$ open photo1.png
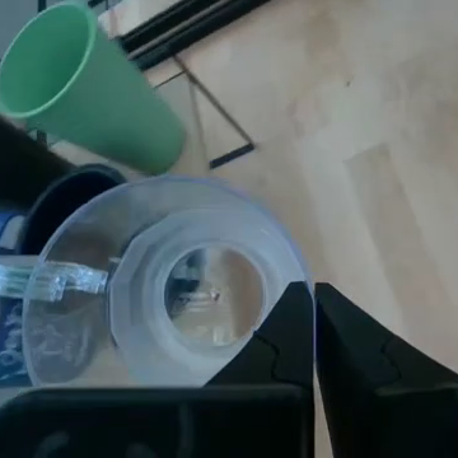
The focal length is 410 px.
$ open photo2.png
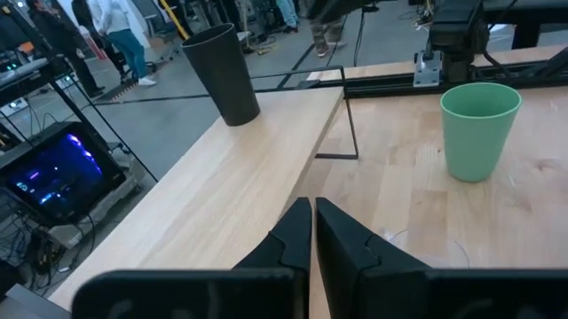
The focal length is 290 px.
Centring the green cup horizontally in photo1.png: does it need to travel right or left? Right.
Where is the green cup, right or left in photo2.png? Right.
